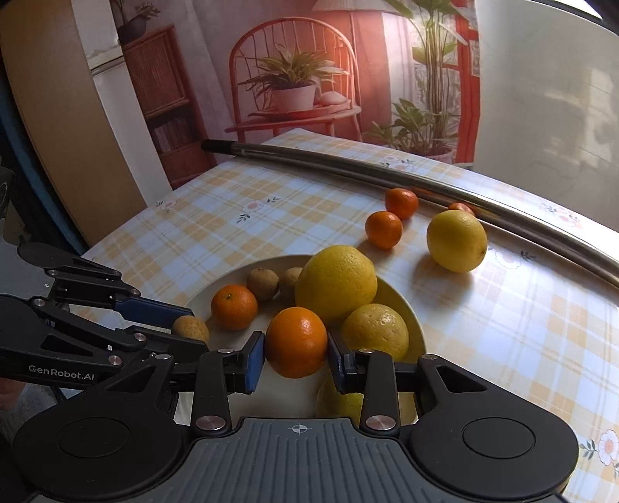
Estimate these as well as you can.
Query: Is the cream ceramic plate at (x=278, y=397) found to the left or right of the lemon at (x=456, y=238) in this wrist-cam image?
Result: left
Query: Is the tangerine at (x=233, y=304) too wide for the fingers, given they open to 5.8 cm?
Result: no
Query: Vertically in the image, from the cream ceramic plate at (x=278, y=397) to the tangerine at (x=233, y=304): up or down?
Result: up
Query: The lemon at (x=456, y=238) is fixed in place; which horizontal direction should the tangerine at (x=233, y=304) be shifted to reach it?
Result: right
